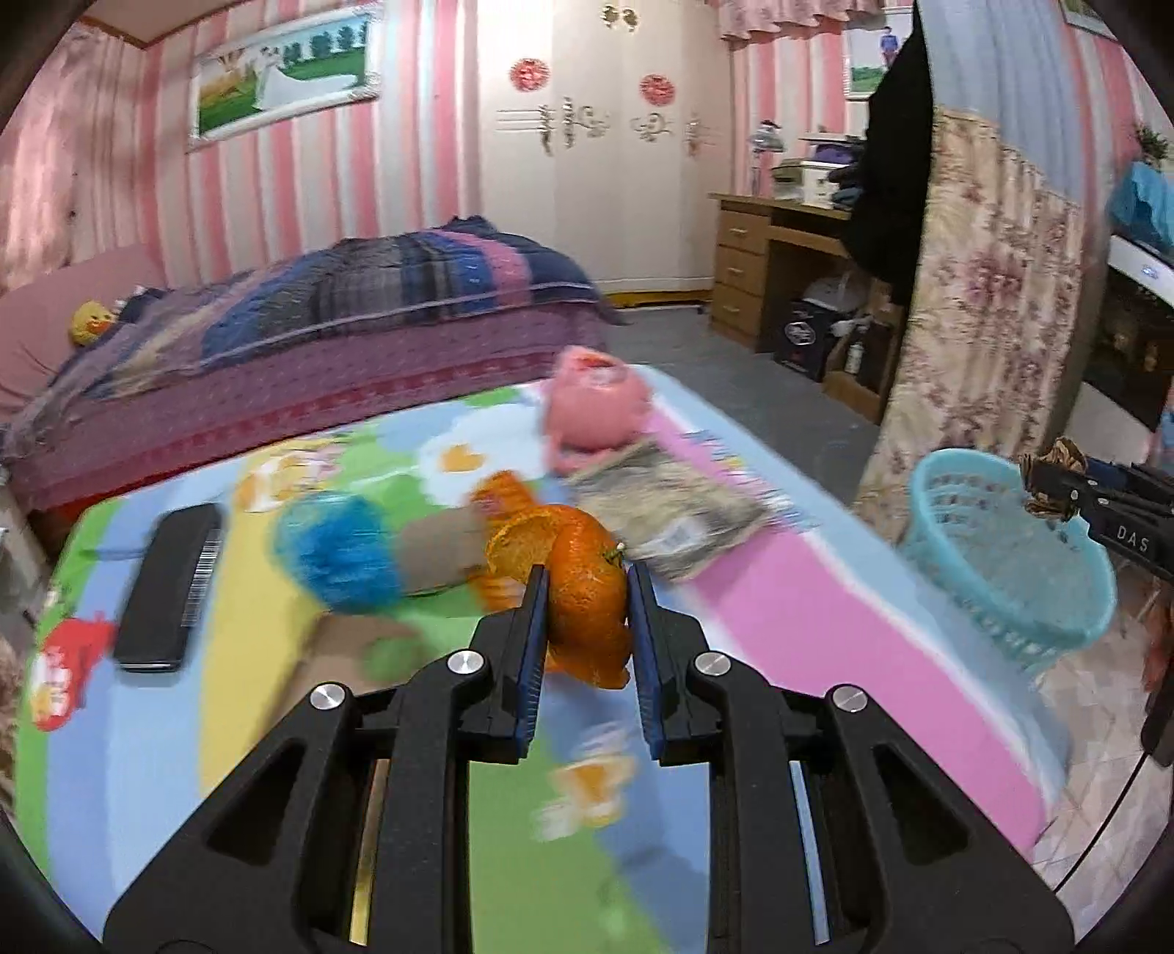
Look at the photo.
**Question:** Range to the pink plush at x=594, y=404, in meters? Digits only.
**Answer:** 0.329

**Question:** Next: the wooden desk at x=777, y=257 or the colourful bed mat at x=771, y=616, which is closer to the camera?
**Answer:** colourful bed mat

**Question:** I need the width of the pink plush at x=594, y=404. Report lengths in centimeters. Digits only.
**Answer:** 8.1

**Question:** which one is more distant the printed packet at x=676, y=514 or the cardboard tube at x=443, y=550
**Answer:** printed packet

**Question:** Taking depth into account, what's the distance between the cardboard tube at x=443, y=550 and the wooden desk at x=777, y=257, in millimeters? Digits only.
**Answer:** 2025

